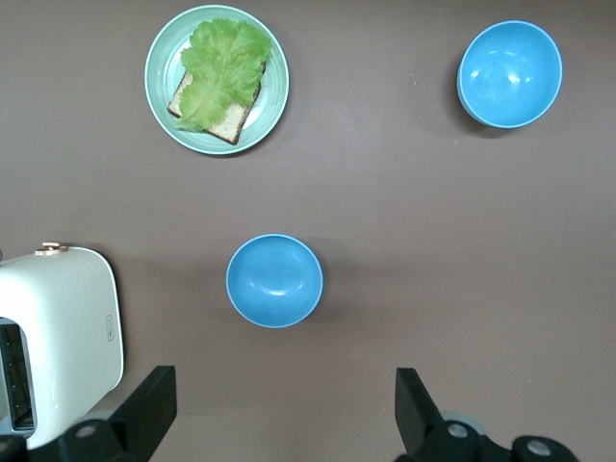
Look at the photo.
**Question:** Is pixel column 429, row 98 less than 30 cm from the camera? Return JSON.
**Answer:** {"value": false}

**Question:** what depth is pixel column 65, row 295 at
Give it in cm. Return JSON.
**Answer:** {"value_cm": 44.5}

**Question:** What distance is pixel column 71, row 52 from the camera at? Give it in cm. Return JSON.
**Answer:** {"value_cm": 52.7}

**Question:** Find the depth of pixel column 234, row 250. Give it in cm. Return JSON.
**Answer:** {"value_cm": 56.5}

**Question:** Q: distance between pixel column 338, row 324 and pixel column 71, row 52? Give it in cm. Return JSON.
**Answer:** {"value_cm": 55.7}

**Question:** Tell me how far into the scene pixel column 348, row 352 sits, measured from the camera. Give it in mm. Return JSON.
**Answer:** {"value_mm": 586}

